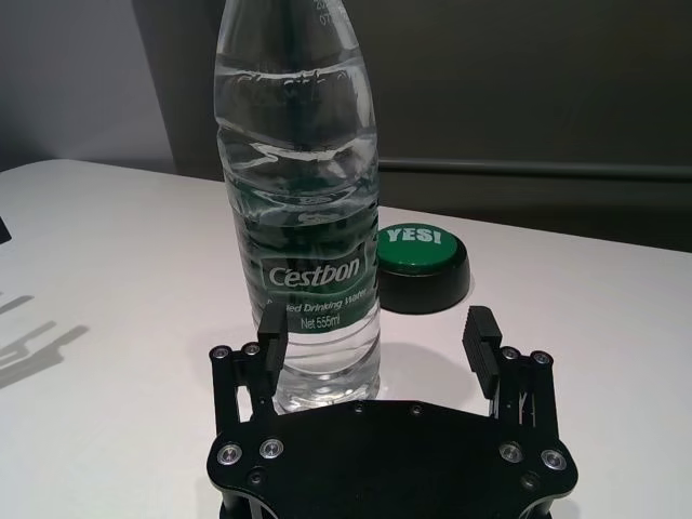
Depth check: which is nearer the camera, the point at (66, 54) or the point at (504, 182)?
point at (66, 54)
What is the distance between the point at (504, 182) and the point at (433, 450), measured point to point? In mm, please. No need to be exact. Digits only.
837
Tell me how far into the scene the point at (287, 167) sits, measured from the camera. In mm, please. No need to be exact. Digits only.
150
